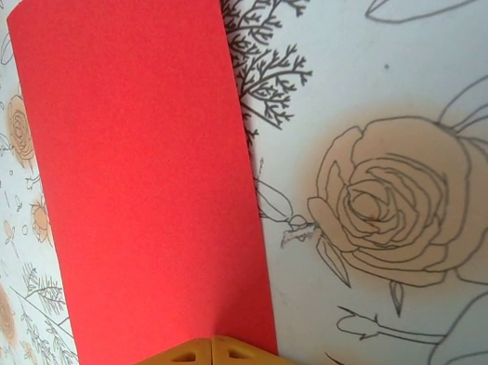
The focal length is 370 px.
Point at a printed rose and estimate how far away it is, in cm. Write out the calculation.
Pixel: (412, 195)
Edge pixels: (399, 282), (418, 118)
Apparent span = sqrt((418 - 399)**2 + (282 - 118)**2) = 165 px
Physical span ~ 2.5 cm
Depth = focal length * physical span / apparent span = 370 * 2.5 / 165 = 5.6 cm
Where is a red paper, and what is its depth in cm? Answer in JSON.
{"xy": [129, 85], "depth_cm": 9.1}
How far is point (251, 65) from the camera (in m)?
0.069
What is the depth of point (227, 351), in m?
0.082
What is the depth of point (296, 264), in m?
0.072
